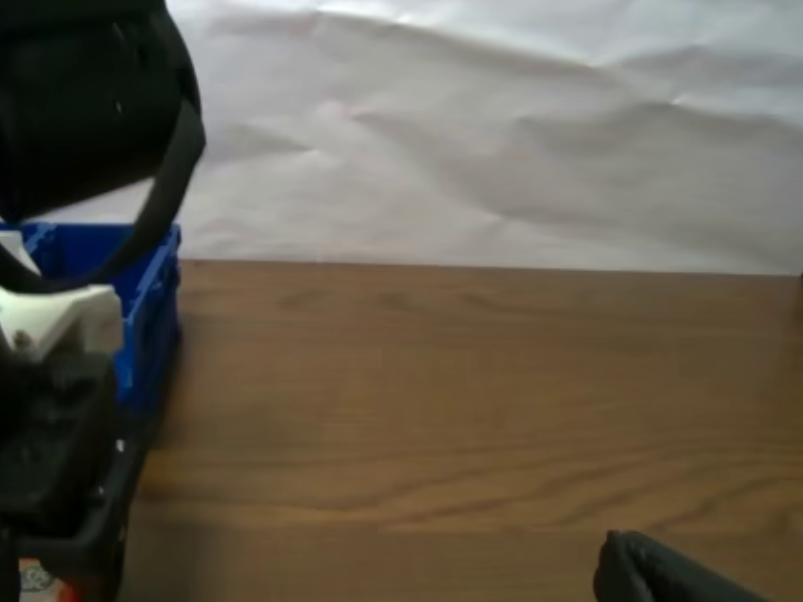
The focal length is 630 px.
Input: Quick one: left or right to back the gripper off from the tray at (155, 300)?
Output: Right
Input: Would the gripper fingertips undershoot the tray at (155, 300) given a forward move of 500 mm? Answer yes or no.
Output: No
